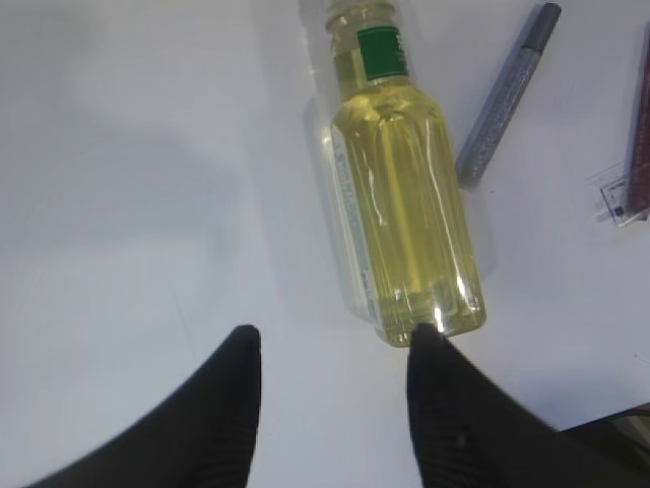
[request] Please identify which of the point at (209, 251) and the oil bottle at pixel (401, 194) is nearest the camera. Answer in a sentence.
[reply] Checking the point at (209, 251) against the oil bottle at pixel (401, 194), the one with less depth is the oil bottle at pixel (401, 194).
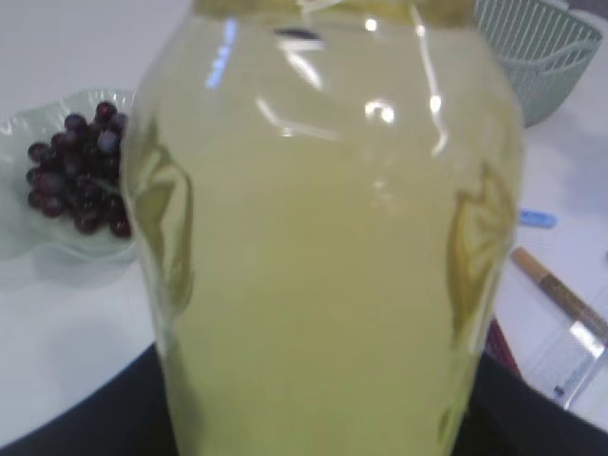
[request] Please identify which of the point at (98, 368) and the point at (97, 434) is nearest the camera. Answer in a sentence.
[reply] Checking the point at (98, 368) against the point at (97, 434), the one with less depth is the point at (97, 434).
